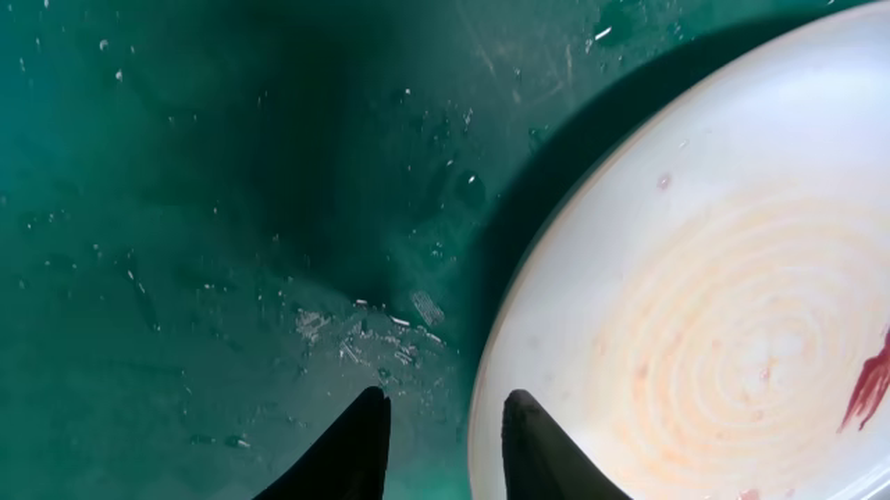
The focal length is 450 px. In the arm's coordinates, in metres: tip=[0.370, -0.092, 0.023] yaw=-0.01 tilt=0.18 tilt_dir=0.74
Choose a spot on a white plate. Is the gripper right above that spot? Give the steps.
White plate: pixel (693, 320)
Where the gripper would land: (431, 346)
Gap right in the image ≈ 0.074 m
Gap up in the image ≈ 0.005 m
Image right, in the arm's axes = (cos(yaw), sin(yaw)) = (cos(-0.01), sin(-0.01)) = (1.000, -0.010)
Image up, in the arm's axes = (-sin(yaw), cos(yaw)) = (0.010, 1.000)
Move = gap right × image right + gap up × image up = 0.074 × (1.000, -0.010) + 0.005 × (0.010, 1.000) = (0.074, 0.004) m
Target = tip + move = (0.370, -0.092) + (0.074, 0.004) = (0.444, -0.088) m
Length of the move = √(0.074² + 0.004²) = 0.074 m
Lined up (within 0.02 m)? 0.074 ≥ 0.02, so no
